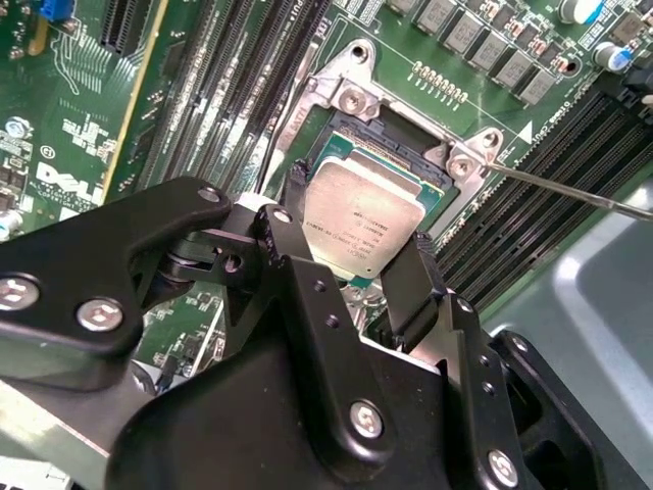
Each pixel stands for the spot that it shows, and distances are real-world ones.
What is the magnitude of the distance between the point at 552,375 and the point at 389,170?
7.8 cm

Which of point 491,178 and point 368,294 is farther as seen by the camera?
point 368,294

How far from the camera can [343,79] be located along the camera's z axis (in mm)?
131

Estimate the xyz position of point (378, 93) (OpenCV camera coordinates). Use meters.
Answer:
(0.017, -0.049, 0.133)

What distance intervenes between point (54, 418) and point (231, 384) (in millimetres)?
24

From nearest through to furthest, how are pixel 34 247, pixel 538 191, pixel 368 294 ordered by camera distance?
pixel 34 247 → pixel 538 191 → pixel 368 294

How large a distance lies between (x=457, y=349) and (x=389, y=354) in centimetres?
1.8

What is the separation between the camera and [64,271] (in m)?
0.065

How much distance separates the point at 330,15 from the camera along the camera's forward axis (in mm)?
123

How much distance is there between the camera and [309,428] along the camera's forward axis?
0.208 feet

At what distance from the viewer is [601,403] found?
136 mm

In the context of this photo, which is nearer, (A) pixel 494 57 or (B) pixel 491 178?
(A) pixel 494 57

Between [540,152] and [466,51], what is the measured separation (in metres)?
0.049

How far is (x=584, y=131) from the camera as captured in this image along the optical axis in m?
0.141

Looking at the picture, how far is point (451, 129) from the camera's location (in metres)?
0.142

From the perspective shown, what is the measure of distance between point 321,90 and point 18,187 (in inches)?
4.91

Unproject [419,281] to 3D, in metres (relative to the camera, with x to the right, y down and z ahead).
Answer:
(0.031, 0.013, 0.134)

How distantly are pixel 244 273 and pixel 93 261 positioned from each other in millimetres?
44

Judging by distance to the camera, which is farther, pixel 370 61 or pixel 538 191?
pixel 538 191

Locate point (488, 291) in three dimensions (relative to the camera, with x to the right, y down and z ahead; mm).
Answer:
(74, 22, 183)

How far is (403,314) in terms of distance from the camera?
13.5 cm

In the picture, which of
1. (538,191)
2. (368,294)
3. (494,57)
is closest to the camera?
(494,57)

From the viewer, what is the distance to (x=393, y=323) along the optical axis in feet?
0.453
